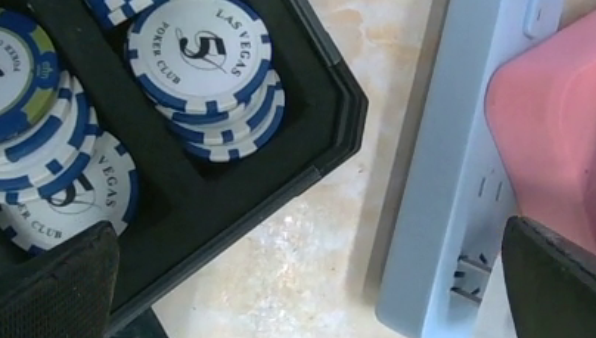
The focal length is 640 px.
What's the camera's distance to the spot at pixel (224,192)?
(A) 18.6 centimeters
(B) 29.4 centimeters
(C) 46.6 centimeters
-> A
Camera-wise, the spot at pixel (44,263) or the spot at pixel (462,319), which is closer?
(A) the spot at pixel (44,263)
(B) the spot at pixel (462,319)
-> A
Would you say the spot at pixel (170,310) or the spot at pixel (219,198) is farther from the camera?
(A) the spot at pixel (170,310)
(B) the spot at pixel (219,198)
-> A
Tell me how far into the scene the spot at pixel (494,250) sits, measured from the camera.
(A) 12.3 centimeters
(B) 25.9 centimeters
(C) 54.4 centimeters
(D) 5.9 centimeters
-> B
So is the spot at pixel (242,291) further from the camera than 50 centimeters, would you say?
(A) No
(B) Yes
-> A
